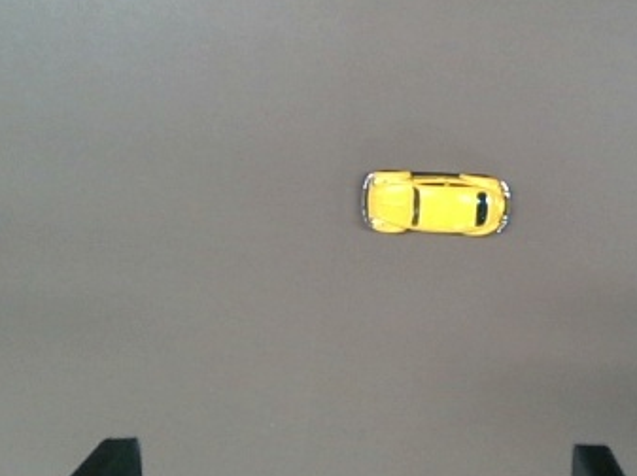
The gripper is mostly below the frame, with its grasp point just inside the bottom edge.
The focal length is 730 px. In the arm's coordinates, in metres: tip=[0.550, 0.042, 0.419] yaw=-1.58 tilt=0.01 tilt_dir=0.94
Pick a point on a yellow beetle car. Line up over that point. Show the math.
Yellow beetle car: pixel (399, 201)
Where the gripper would land: (397, 216)
Error right in the picture ≈ 0.002 m
Error up in the picture ≈ 0.012 m
Picture right, in the arm's axes = (cos(yaw), sin(yaw)) = (cos(-1.58), sin(-1.58)) = (-0.009, -1.000)
Picture up, in the arm's axes = (-sin(yaw), cos(yaw)) = (1.000, -0.009)
Move = error right × picture right + error up × picture up = 0.002 × (-0.009, -1.000) + 0.012 × (1.000, -0.009) = (0.012, -0.002) m
Goal = tip + move = (0.550, 0.042) + (0.012, -0.002) = (0.562, 0.040) m
Length of the move = √(0.012² + (-0.002)²) = 0.012 m
Lined up before moving (within 0.02 m)? 0.012 < 0.02, so yes
